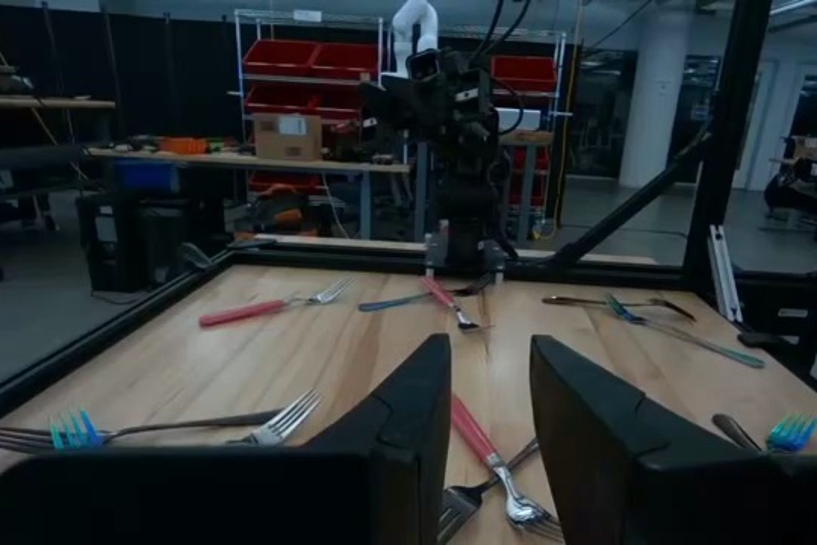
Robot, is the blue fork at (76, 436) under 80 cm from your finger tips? Yes
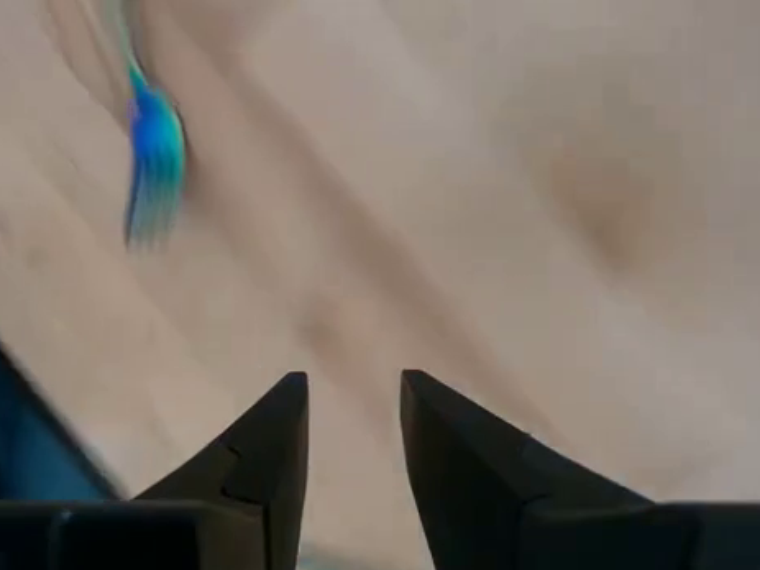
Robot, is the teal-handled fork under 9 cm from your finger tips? No
